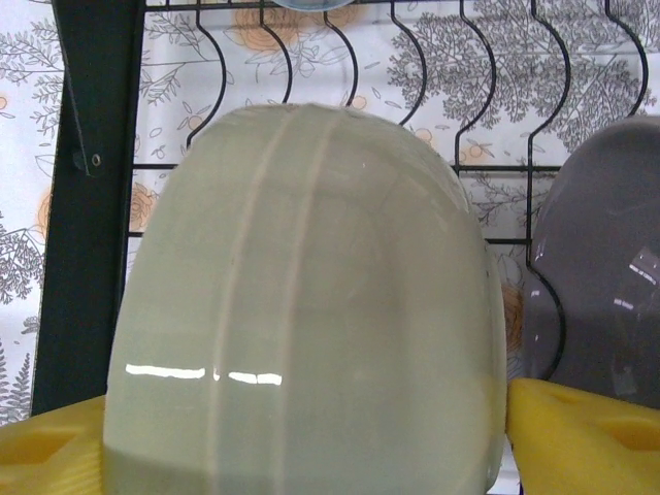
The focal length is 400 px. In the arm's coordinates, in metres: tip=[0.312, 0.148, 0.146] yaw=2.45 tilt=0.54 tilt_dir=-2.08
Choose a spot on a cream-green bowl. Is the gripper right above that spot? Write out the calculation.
Cream-green bowl: pixel (309, 309)
Where the gripper would land: (338, 400)
Offset right in the image: about -0.001 m
Offset up in the image: about 0.024 m
Image right, in the arm's axes = (cos(yaw), sin(yaw)) = (cos(2.45), sin(2.45)) = (-0.770, 0.638)
Image up, in the arm's axes = (-sin(yaw), cos(yaw)) = (-0.638, -0.770)
Move = offset right * image right + offset up * image up = -0.001 * (-0.770, 0.638) + 0.024 * (-0.638, -0.770) = (-0.015, -0.019) m
New position = tip + move = (0.312, 0.148) + (-0.015, -0.019) = (0.297, 0.129) m
Length of the move = sqrt((-0.015)^2 + (-0.019)^2) = 0.024 m
Lined up (within 0.02 m)? 0.024 >= 0.02, so no
